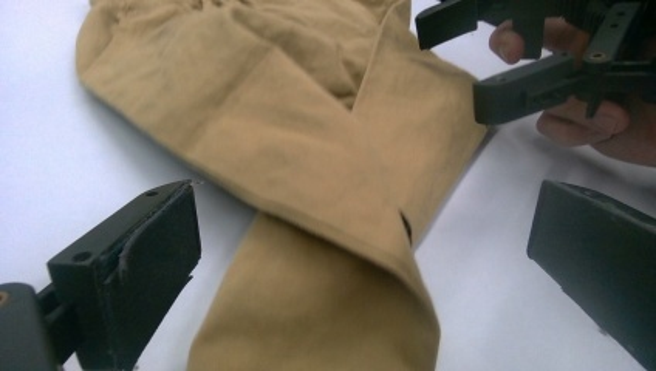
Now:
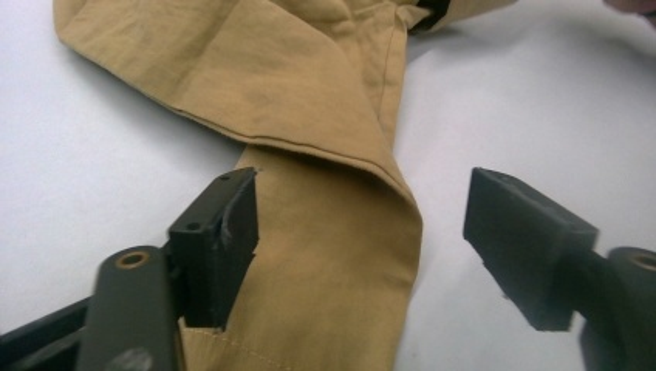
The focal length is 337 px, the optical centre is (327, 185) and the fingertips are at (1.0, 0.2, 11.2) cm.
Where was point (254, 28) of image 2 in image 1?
[277, 82]
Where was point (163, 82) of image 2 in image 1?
[177, 130]
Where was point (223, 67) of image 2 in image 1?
[241, 119]
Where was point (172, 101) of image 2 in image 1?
[184, 151]
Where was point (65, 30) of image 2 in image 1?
[87, 72]
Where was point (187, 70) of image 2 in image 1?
[204, 119]
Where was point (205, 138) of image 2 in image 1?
[218, 199]
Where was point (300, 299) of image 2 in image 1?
out of view
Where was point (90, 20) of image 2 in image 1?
[113, 64]
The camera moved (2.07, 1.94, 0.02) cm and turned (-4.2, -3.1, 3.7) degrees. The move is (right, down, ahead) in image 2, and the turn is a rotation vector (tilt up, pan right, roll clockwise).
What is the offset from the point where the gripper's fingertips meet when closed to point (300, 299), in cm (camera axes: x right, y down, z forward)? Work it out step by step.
Match in image 1: out of view, so can't triangulate
Depth by eye ≈ 10.5 cm
Right of the camera = (x - centre x) × depth / focal length = (300 - 327) × 10.5 / 337 = -0.8 cm
Down from the camera = (y - centre y) × depth / focal length = (299 - 185) × 10.5 / 337 = 3.6 cm
Offset = (right, down, depth) - fingertips = (-0.8, 3.6, 10.5) - (1.0, 0.2, 11.2) = (-1.8, 3.4, -0.7) cm
Would the fingertips close on that exact spot? no
